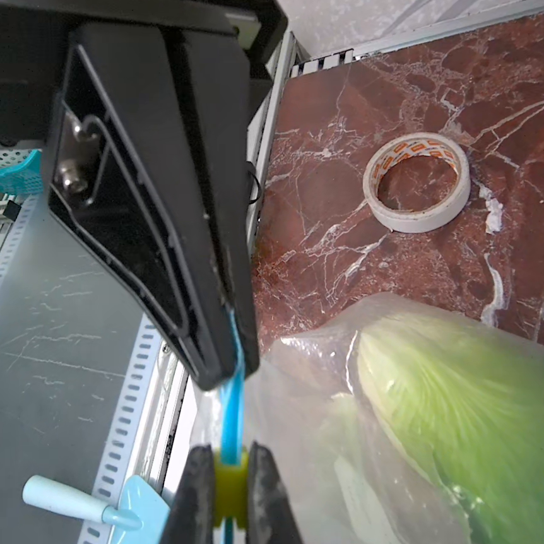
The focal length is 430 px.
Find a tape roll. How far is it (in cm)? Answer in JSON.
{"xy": [423, 144], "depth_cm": 42.2}
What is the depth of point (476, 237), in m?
0.37
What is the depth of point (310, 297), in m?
0.43
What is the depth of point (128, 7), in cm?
10.2
